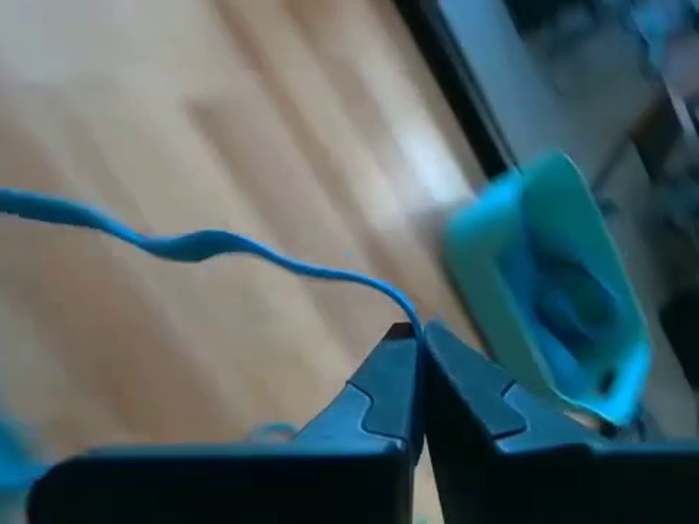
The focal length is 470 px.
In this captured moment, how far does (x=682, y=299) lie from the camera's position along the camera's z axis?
112.87 inches

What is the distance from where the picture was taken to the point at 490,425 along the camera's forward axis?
0.198 feet

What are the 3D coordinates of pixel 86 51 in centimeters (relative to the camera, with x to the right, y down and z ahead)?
(-9.9, -8.0, 18.4)

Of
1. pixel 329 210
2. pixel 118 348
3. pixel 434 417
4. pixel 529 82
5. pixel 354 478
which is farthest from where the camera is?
pixel 529 82

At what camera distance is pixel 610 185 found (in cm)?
278.5

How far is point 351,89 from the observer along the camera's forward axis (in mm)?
271

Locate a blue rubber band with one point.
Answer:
(179,245)

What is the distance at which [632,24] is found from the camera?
10.798 ft

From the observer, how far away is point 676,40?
316.2cm

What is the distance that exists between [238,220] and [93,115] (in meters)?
0.065

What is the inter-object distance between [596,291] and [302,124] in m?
0.227

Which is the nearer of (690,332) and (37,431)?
(37,431)

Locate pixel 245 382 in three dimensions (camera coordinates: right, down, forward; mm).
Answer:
(-41, 48, 192)

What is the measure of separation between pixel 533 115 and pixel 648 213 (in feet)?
4.591

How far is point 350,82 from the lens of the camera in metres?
0.272

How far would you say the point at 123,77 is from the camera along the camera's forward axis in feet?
0.625

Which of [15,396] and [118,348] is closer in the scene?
[15,396]

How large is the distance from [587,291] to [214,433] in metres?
0.259
